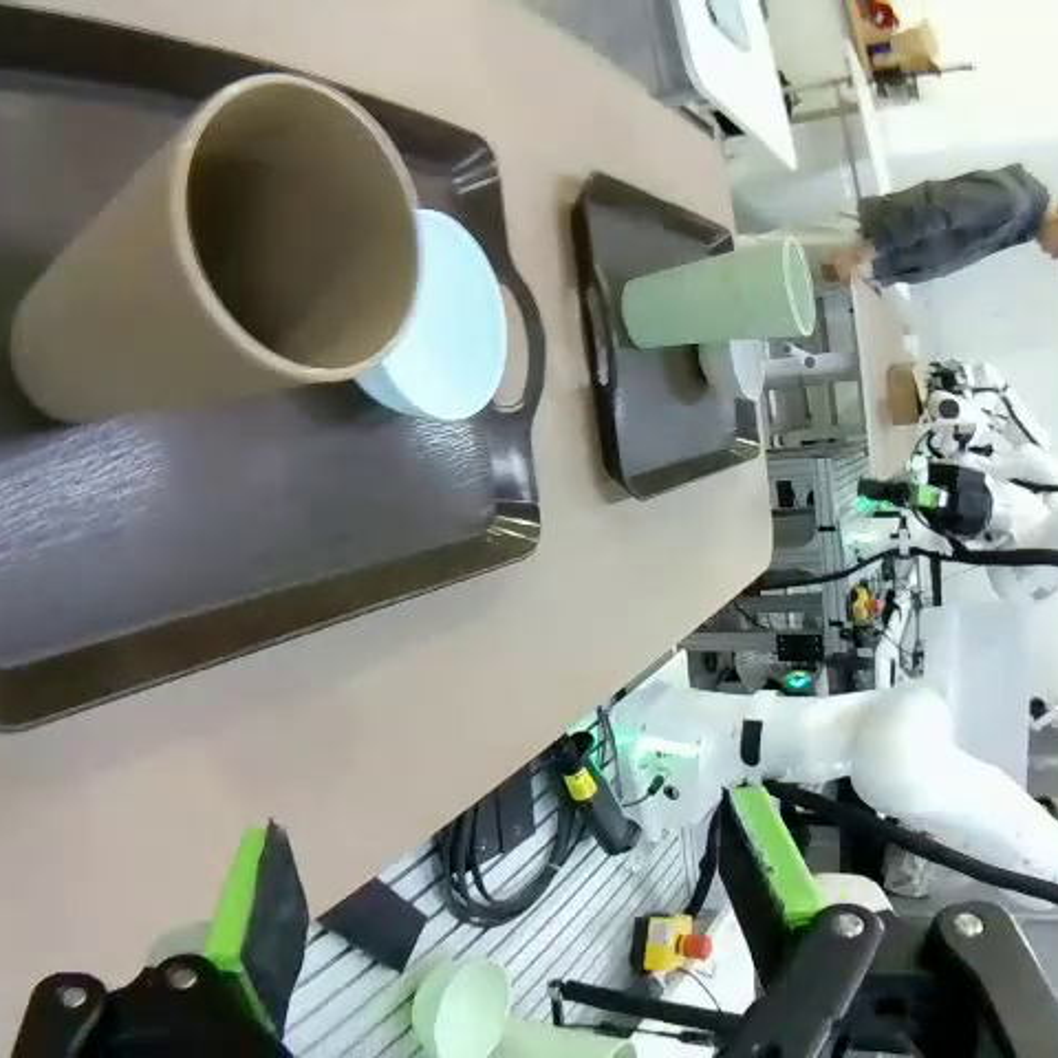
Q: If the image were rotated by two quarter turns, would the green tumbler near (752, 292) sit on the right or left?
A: Left.
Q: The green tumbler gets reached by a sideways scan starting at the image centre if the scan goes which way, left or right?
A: Right.
